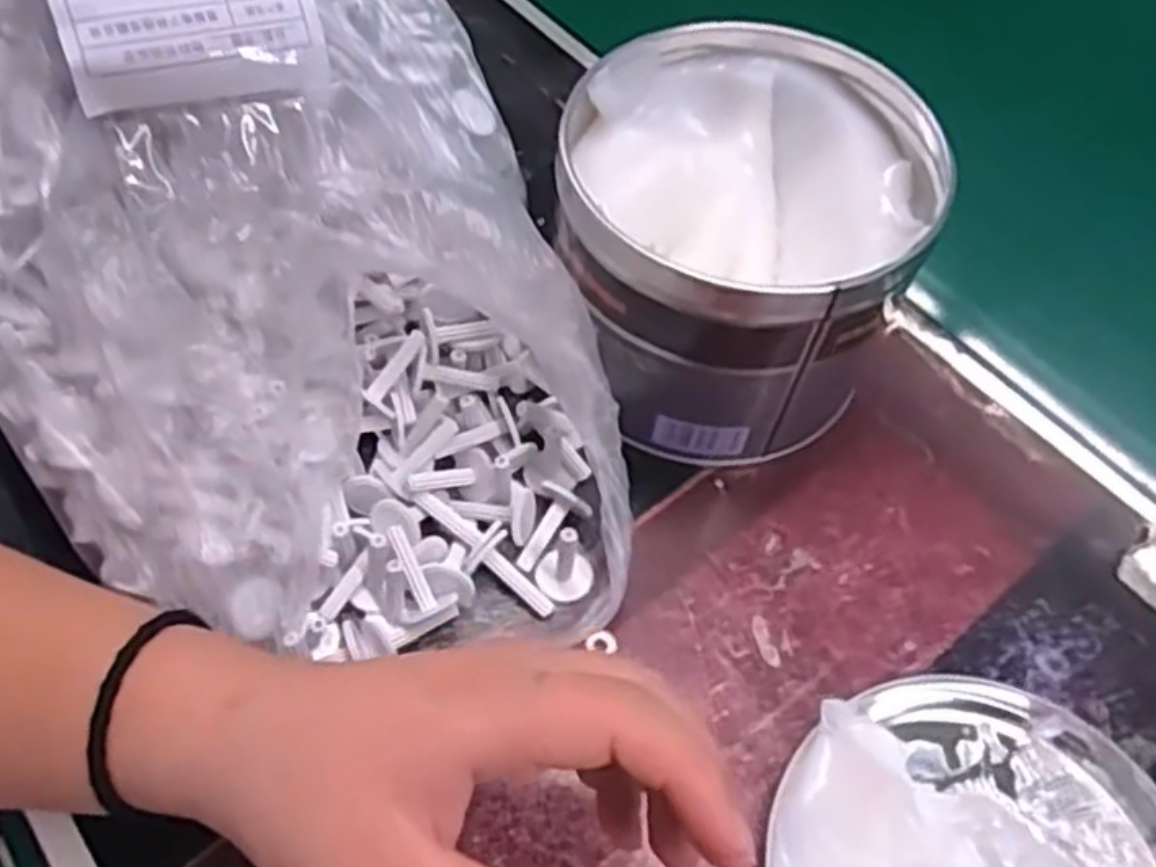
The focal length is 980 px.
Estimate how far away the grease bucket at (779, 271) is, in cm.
36.2
